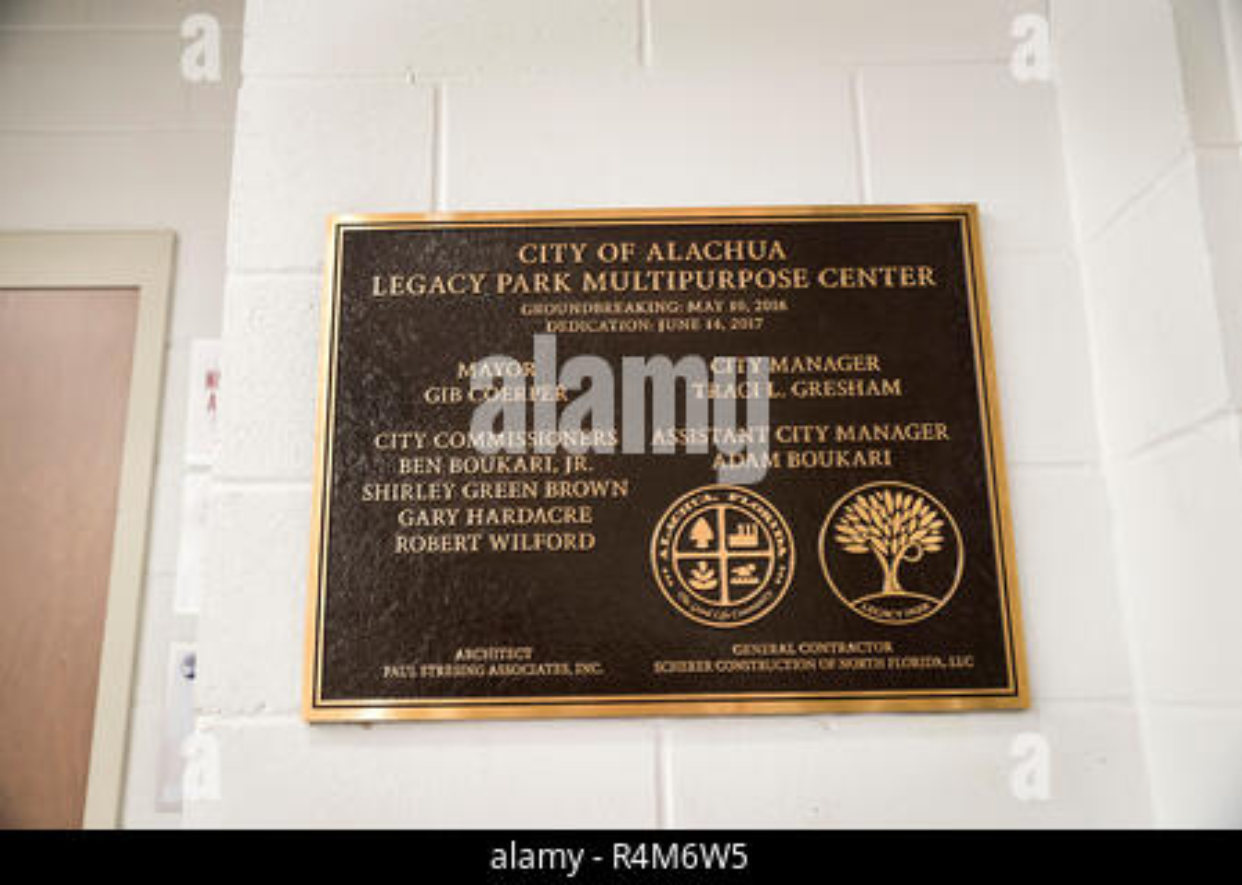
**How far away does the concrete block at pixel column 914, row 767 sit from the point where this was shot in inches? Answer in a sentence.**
It's 40 inches away.

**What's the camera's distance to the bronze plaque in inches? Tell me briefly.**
Estimated at 42 inches.

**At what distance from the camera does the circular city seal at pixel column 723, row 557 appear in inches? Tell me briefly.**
Around 41 inches.

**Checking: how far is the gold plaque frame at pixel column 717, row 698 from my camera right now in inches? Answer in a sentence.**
Its depth is about 40 inches.

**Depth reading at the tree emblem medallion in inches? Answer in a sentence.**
The tree emblem medallion sits about 41 inches away.

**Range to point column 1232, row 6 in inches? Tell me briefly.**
40 inches from the camera.

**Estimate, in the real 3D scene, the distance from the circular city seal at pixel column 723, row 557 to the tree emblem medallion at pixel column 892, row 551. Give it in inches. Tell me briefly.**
About 6 inches.

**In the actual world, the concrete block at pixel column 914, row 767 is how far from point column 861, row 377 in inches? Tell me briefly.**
Roughly 13 inches in a straight line.

